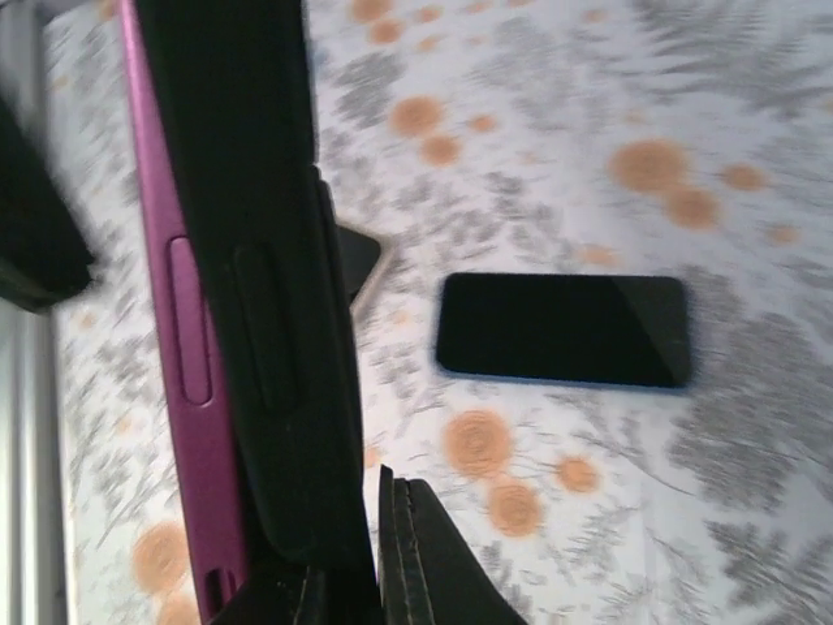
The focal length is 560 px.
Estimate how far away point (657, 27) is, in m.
0.420
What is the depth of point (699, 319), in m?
0.323
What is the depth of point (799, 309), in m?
0.313
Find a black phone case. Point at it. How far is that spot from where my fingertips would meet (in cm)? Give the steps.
Where the fingertips would meet: pixel (365, 516), depth ≈ 9.5 cm
Black phone case: pixel (227, 46), depth ≈ 4.3 cm
Ahead = object depth - fingertip depth = 4.3 - 9.5 = -5.2 cm
Right of the fingertips ≈ -1.2 cm
Down from the fingertips ≈ -5.5 cm
Distance = sqrt(ahead^2 + right^2 + down^2) = sqrt((-5.2)^2 + (-1.2)^2 + (-5.5)^2) = 7.7 cm
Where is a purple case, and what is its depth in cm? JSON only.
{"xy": [203, 443], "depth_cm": 6.0}
